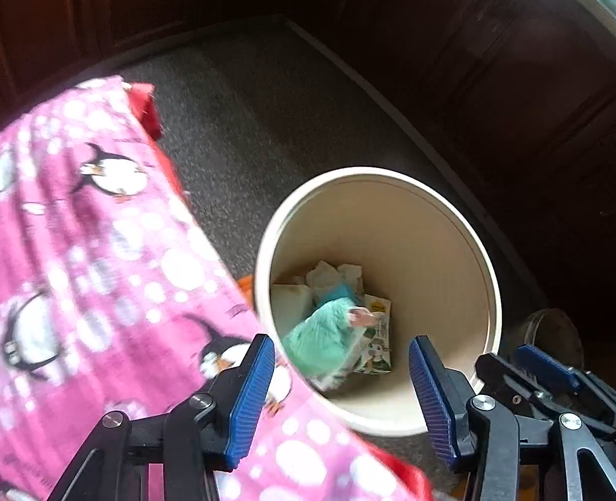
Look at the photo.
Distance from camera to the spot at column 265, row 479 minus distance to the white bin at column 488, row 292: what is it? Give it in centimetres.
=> -20.9 cm
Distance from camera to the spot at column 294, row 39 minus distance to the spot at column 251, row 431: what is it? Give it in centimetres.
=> 108.1 cm
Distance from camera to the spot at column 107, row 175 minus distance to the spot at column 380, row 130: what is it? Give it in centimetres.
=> -85.2 cm
